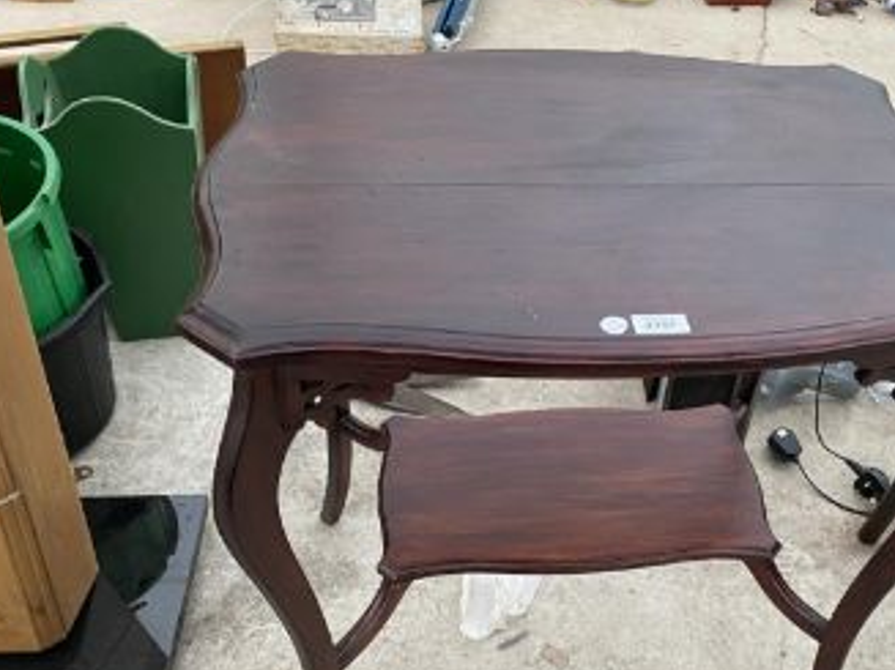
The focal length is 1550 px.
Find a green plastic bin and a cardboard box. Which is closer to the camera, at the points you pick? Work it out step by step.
Green plastic bin: at (127, 165), depth ≈ 211.9 cm
Cardboard box: at (348, 15), depth ≈ 294.1 cm
Depths: 211.9 < 294.1
Answer: green plastic bin
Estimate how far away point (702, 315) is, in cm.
142.9
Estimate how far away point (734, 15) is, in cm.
341.5
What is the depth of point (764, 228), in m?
1.518
